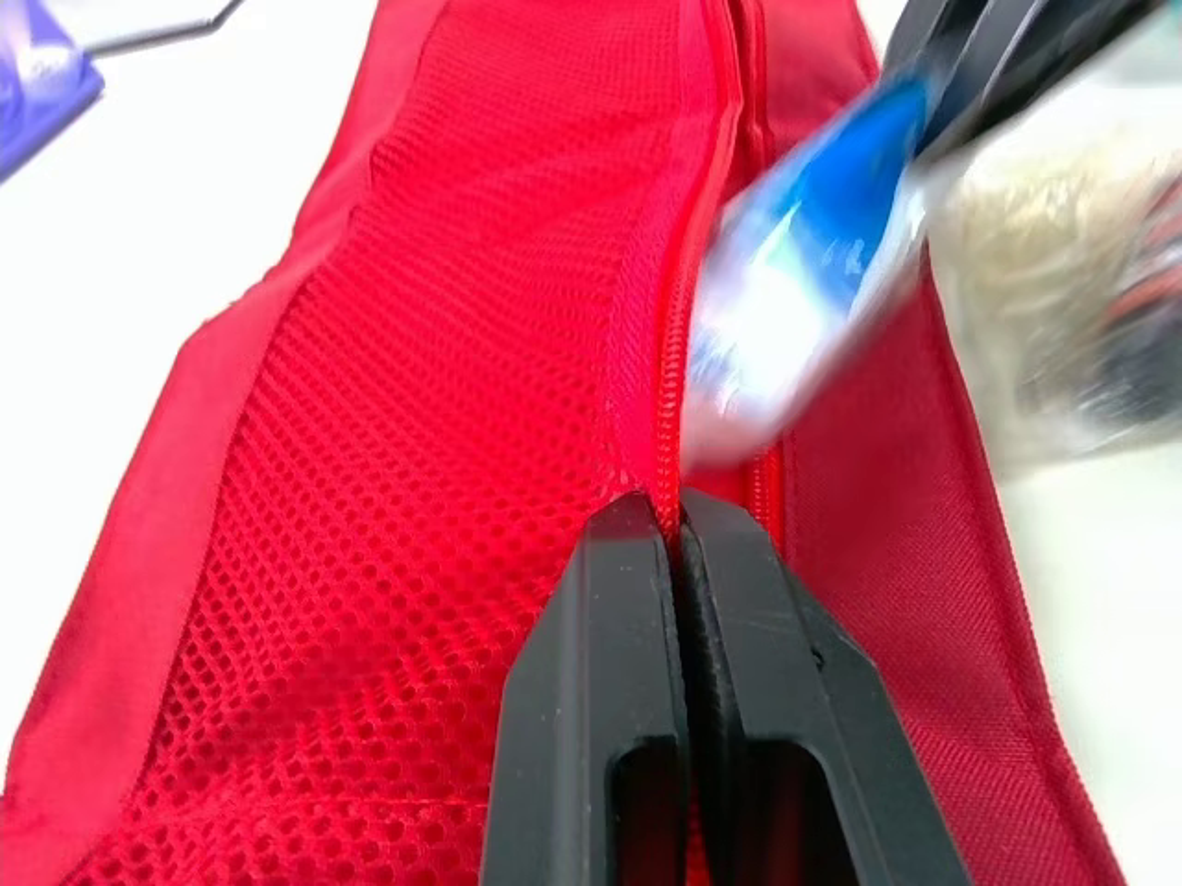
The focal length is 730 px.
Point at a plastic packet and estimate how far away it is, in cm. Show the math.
Location: (809, 259)
Opposite edges: (729, 207), (867, 330)
Size in pixels = √((867 - 729)² + (330 - 207)²) = 185 px
True size ≈ 3.4 cm
Distance from the camera = focal length · true size / size in pixels = 730 · 3.4 / 185 = 13.4 cm
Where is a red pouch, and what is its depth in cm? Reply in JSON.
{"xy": [375, 460], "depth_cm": 14.3}
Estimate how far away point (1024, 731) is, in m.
0.110
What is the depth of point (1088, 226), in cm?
15.3
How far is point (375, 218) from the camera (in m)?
0.188
